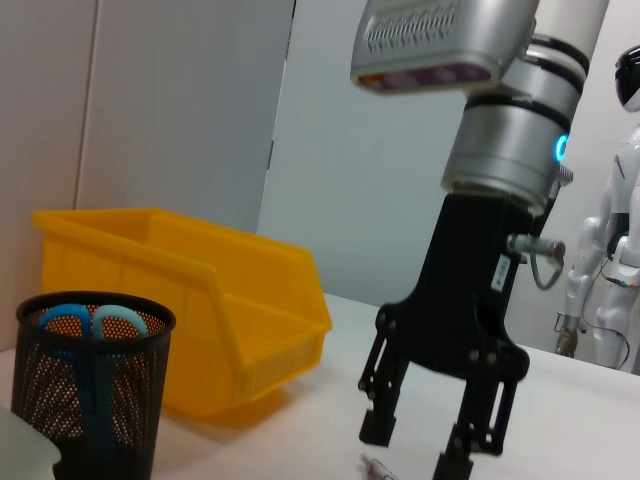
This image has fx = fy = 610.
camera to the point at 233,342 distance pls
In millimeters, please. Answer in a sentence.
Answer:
From the viewpoint of this photo, the point at 233,342 is 417 millimeters away.
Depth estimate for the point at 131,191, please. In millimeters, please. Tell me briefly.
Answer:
The camera depth at the point at 131,191 is 619 millimeters.
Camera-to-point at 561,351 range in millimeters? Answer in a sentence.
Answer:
Measured from the camera, the point at 561,351 is 2278 millimeters away.
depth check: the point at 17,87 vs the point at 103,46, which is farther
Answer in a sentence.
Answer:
For the point at 17,87 versus the point at 103,46, the deeper object is the point at 103,46.
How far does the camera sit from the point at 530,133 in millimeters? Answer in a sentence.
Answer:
In camera coordinates, the point at 530,133 has a depth of 310 millimeters.
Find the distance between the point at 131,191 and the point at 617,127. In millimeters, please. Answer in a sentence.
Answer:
Taking depth into account, the point at 131,191 and the point at 617,127 are 2269 millimeters apart.
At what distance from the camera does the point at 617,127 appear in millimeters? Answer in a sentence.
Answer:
The camera sees the point at 617,127 at a depth of 2388 millimeters.
